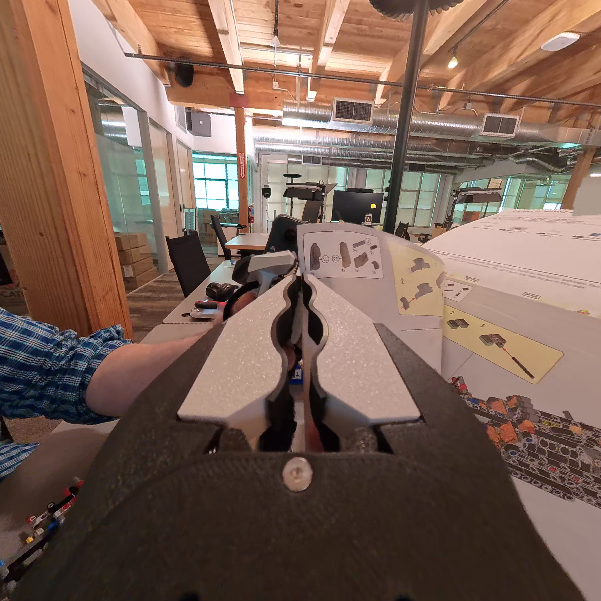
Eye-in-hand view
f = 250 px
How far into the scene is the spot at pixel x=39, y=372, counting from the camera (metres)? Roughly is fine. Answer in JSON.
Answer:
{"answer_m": 0.36}
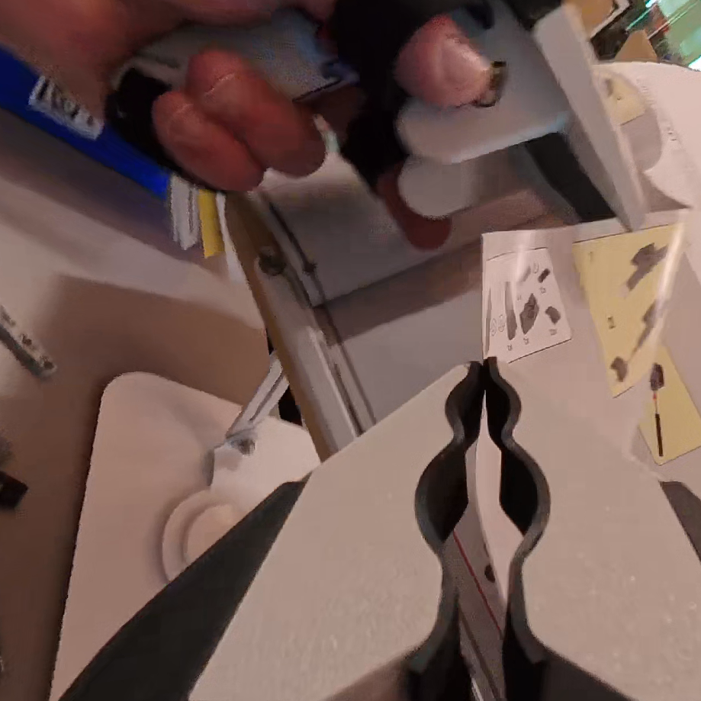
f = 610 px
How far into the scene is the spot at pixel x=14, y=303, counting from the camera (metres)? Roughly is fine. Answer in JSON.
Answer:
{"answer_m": 0.41}
